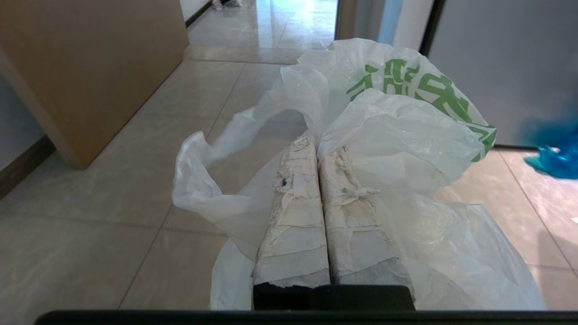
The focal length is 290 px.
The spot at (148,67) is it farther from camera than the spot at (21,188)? Yep.
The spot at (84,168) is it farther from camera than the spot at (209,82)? Nope.
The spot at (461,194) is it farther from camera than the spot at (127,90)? Nope.
